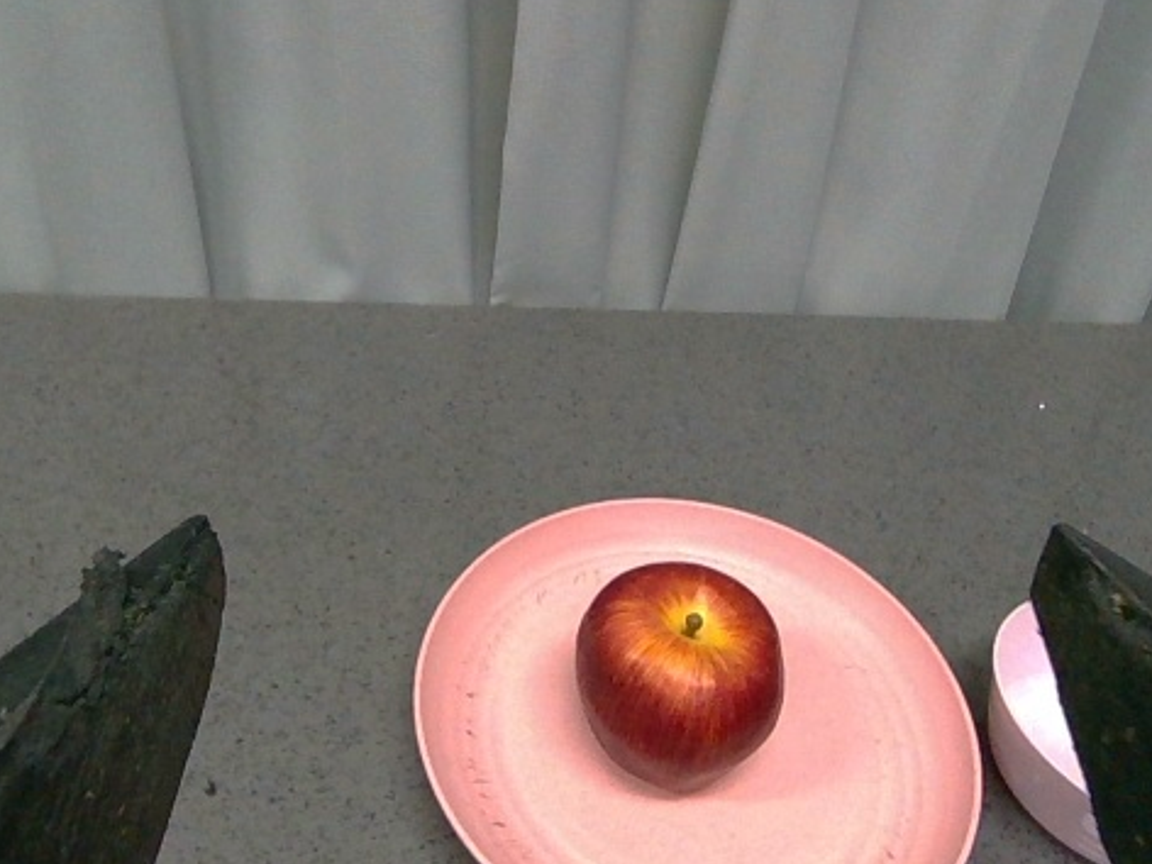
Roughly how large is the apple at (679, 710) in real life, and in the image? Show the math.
Real size ≈ 8.5 cm
Opposite edges: (679, 562), (679, 792)
Size in pixels = 792 - 562 = 230 px
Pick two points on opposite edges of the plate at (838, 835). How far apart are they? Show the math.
Real size ≈ 22.5 cm
Opposite edges: (416, 723), (970, 723)
Size in pixels = 970 - 416 = 554 px
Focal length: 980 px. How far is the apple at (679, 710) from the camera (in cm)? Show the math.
Distance from the camera = focal length * real size / size in pixels = 980 * 8.5 / 230 = 36.2 cm
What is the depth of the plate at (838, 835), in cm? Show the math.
Distance from the camera = focal length * real size / size in pixels = 980 * 22.5 / 554 = 39.8 cm
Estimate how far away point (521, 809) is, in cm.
36.9
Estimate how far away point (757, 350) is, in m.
0.675
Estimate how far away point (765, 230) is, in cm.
68.0
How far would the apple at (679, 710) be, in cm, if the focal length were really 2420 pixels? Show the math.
Distance from the camera = focal length * real size / size in pixels = 2420 * 8.5 / 230 = 89.4 cm
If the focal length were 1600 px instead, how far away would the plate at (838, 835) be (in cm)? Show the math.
Distance from the camera = focal length * real size / size in pixels = 1600 * 22.5 / 554 = 65.0 cm
